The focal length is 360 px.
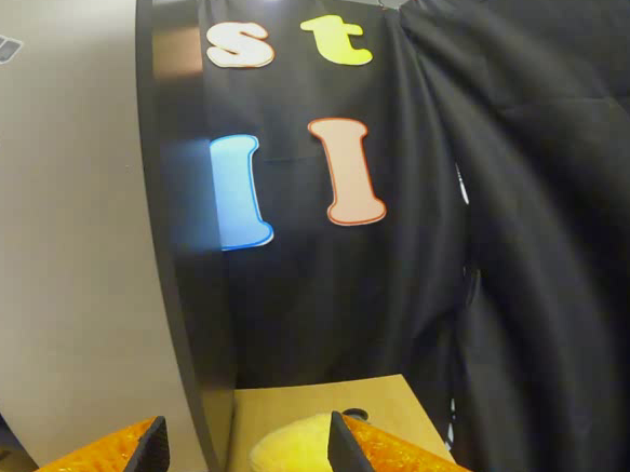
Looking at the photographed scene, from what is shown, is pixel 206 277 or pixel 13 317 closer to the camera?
pixel 13 317

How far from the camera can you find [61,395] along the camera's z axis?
253mm

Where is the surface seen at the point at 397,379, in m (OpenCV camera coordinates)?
(0.226, 0.405, 0.801)

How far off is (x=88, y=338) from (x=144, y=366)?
0.065 meters

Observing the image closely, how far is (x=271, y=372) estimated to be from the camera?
0.791 meters

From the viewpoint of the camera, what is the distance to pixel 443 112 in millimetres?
907

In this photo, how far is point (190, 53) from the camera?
1.511 ft

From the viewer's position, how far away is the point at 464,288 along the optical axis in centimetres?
91.9

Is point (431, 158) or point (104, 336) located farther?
point (431, 158)

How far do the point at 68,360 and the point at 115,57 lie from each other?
0.337 metres

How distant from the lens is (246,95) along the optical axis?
81.1 cm

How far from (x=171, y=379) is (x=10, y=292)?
0.192 meters

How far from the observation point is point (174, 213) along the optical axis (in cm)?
30.6

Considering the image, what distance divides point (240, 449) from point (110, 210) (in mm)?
548

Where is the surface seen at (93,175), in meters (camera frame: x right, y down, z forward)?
(-0.184, -0.065, 0.248)

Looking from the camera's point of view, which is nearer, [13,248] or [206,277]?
[13,248]

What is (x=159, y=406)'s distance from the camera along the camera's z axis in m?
0.294

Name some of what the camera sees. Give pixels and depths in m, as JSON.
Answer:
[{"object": "cabinet", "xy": [51, 237], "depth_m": 0.239}]
